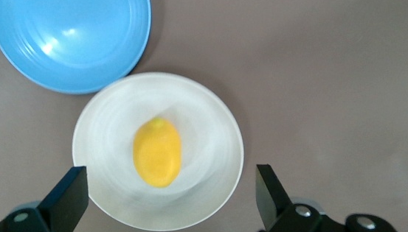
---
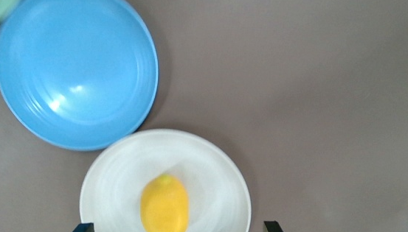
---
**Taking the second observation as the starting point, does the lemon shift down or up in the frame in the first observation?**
up

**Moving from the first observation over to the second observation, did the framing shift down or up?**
up

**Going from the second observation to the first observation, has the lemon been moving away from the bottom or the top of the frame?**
the bottom

